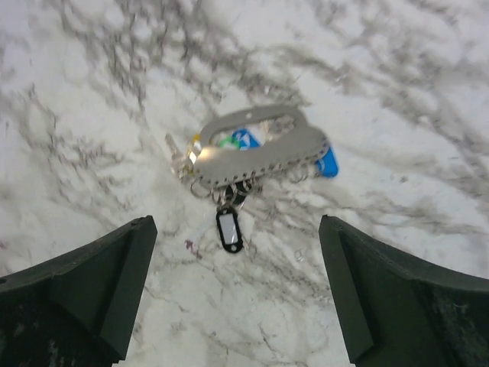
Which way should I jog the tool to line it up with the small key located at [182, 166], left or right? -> Left, judging by the image.
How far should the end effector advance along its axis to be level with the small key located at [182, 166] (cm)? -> Something like 15.0 centimetres.
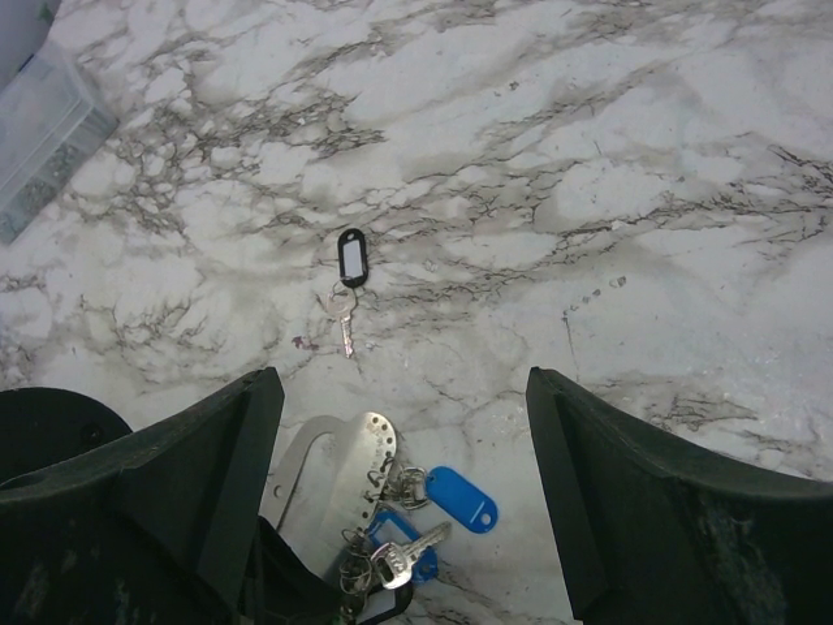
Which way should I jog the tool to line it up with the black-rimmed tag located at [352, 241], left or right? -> Left, judging by the image.
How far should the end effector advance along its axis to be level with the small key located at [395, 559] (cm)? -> Something like 0.5 centimetres.
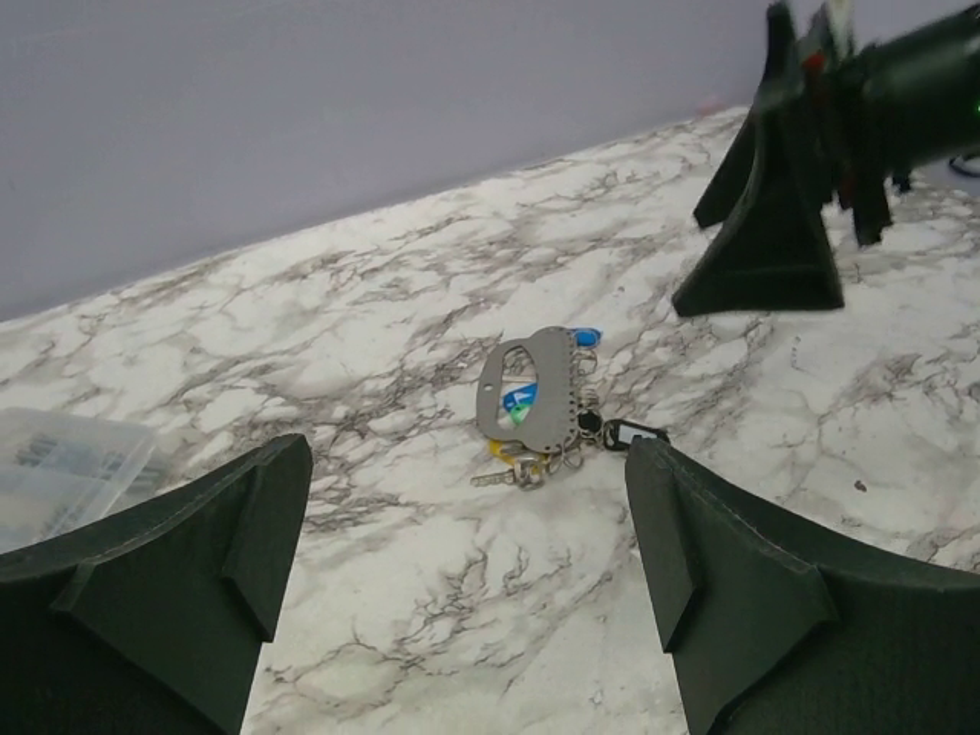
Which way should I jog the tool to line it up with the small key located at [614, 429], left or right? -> Right, judging by the image.
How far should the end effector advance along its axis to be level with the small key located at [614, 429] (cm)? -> Something like 18.0 centimetres.
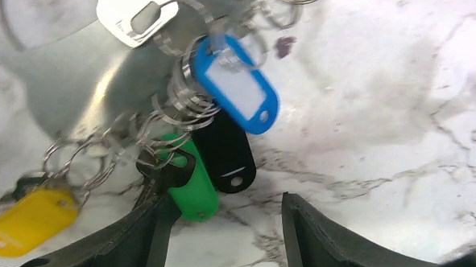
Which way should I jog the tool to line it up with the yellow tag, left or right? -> Left, judging by the image.
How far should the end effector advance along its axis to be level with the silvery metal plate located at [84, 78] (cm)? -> Something like 2.3 centimetres.
